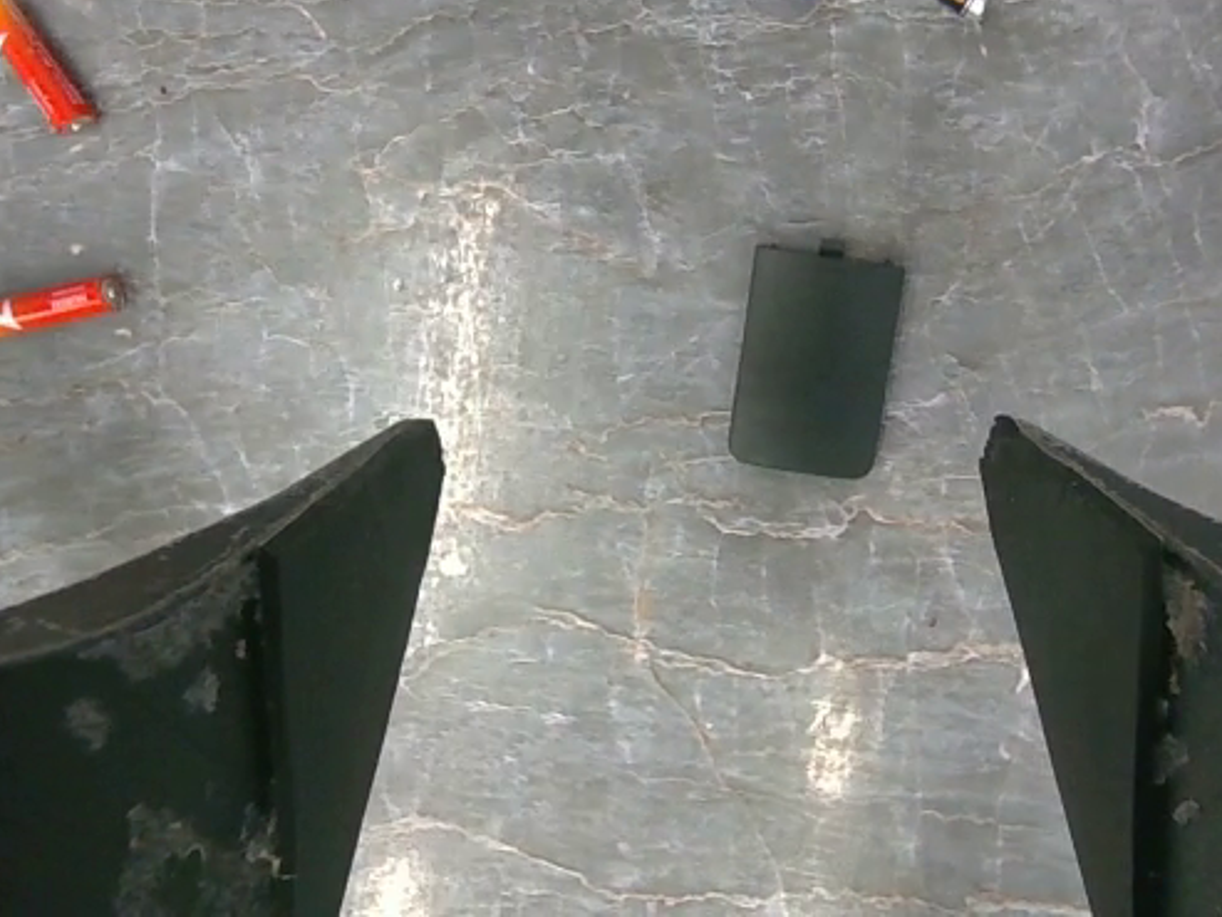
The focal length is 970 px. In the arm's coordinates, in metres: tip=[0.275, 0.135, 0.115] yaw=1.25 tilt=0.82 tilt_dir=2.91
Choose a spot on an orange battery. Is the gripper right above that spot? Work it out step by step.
Orange battery: at (13, 35)
Spot straight below the gripper: (746, 368)
Offset right in the picture ≈ -0.192 m
Offset up in the picture ≈ 0.088 m
Picture right, in the arm's axes = (cos(yaw), sin(yaw)) = (cos(1.25), sin(1.25)) = (0.315, 0.949)
Picture up, in the arm's axes = (-sin(yaw), cos(yaw)) = (-0.949, 0.315)
Move = offset right × picture right + offset up × picture up = -0.192 × (0.315, 0.949) + 0.088 × (-0.949, 0.315) = (-0.144, -0.154) m
New position = tip + move = (0.275, 0.135) + (-0.144, -0.154) = (0.131, -0.019) m
Distance to move = √((-0.144)² + (-0.154)²) = 0.211 m
Lined up (within 0.02 m)? 0.211 ≥ 0.02, so no
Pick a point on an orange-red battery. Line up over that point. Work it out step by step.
Orange-red battery: at (100, 296)
Spot straight below the gripper: (746, 368)
Offset right in the picture ≈ -0.173 m
Offset up in the picture ≈ 0.019 m
Picture right, in the arm's axes = (cos(yaw), sin(yaw)) = (cos(1.25), sin(1.25)) = (0.315, 0.949)
Picture up, in the arm's axes = (-sin(yaw), cos(yaw)) = (-0.949, 0.315)
Move = offset right × picture right + offset up × picture up = -0.173 × (0.315, 0.949) + 0.019 × (-0.949, 0.315) = (-0.073, -0.158) m
New position = tip + move = (0.275, 0.135) + (-0.073, -0.158) = (0.202, -0.023) m
Distance to move = √((-0.073)² + (-0.158)²) = 0.174 m
Lined up before moving (within 0.02 m)? 0.174 ≥ 0.02, so no
